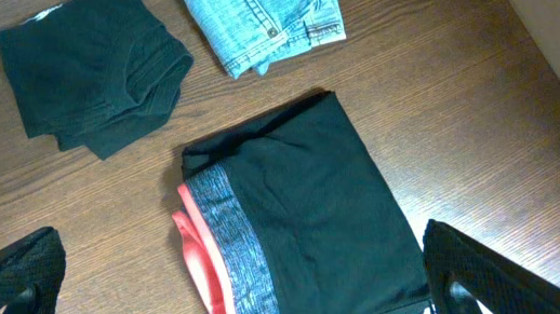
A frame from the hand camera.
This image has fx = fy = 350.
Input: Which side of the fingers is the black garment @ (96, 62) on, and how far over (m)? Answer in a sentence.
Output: The off-center distance of the black garment @ (96, 62) from the gripper centerline is 0.129 m left.
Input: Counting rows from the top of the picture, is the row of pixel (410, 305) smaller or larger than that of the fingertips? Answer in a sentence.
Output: The row number is larger for pixel (410, 305).
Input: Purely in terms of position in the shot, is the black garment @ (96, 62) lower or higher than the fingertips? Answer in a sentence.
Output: In the shot, the black garment @ (96, 62) appears higher than the fingertips.
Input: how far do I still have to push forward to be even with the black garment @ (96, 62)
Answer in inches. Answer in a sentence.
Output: In the gripper's forward direction, the gap from the tips to the black garment @ (96, 62) measures 10.0 in.
